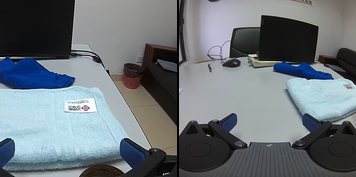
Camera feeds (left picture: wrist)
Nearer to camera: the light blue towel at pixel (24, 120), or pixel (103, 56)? light blue towel at pixel (24, 120)
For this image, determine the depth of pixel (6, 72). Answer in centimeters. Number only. 32.5
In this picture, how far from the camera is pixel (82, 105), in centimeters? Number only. 25.2
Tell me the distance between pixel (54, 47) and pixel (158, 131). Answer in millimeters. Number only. 1258
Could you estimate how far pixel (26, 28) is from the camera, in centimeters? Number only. 43.0
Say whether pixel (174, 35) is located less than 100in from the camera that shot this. yes
